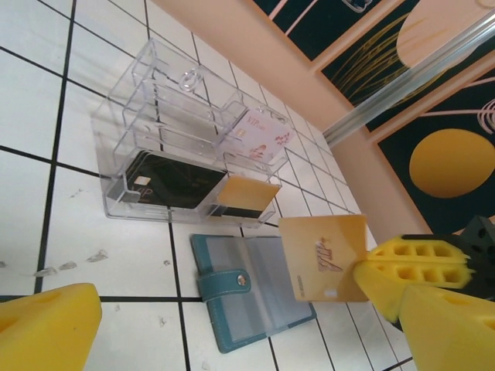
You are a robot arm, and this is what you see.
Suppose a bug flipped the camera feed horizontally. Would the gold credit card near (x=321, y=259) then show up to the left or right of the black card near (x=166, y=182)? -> left
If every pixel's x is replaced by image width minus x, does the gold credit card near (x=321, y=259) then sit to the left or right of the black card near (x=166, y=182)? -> left
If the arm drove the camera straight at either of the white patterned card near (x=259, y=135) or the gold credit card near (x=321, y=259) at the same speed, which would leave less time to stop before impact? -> the gold credit card
